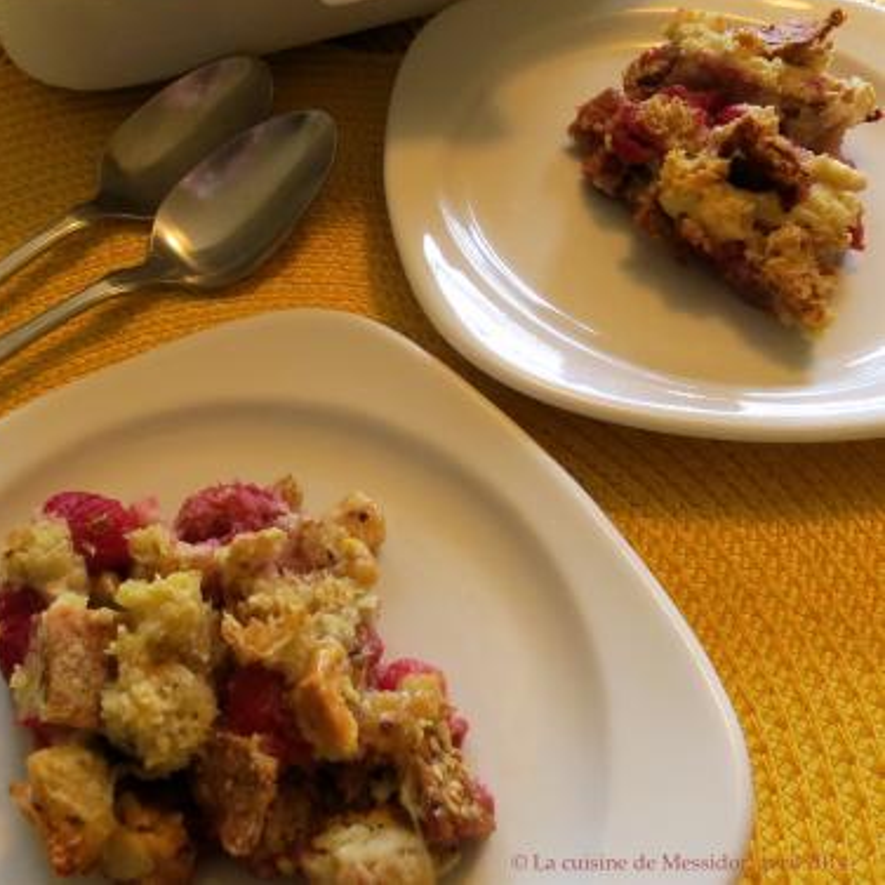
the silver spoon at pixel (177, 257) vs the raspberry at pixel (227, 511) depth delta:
7 centimetres
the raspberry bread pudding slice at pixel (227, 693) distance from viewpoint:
38 centimetres
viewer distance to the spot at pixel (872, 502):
44 centimetres
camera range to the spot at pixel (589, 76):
52 centimetres
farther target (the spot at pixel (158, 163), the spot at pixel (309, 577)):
the spot at pixel (158, 163)
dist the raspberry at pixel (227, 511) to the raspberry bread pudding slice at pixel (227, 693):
4 centimetres
